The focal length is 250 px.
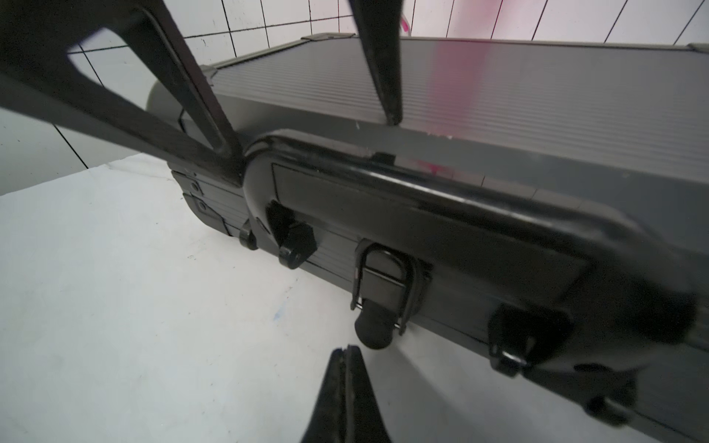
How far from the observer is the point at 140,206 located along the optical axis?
0.223 metres

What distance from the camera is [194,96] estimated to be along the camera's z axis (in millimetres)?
96

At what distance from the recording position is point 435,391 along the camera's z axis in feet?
0.383

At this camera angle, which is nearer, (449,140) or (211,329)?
(449,140)

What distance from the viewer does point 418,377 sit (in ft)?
0.398

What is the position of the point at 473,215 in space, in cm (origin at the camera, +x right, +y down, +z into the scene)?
(3.2, -0.1, 6.3)

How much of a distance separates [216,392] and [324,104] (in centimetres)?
13.5

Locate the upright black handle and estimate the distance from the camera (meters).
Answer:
[441, 192], 0.065 meters

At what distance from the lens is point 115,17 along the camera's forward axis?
75 millimetres

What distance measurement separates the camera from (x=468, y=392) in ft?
0.381

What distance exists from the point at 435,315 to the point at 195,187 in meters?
0.151

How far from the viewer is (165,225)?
205 millimetres

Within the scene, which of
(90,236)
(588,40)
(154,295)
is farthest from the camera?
(588,40)

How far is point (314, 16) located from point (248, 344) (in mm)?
467

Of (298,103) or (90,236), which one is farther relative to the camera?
(90,236)

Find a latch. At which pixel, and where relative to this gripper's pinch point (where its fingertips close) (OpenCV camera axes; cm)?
(383, 292), offset (1.4, -2.3, 0.6)

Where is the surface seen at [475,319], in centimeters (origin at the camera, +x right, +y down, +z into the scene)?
(5.0, 3.6, 9.7)

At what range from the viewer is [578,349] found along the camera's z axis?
6.5 cm

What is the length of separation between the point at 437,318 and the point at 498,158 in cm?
6.6
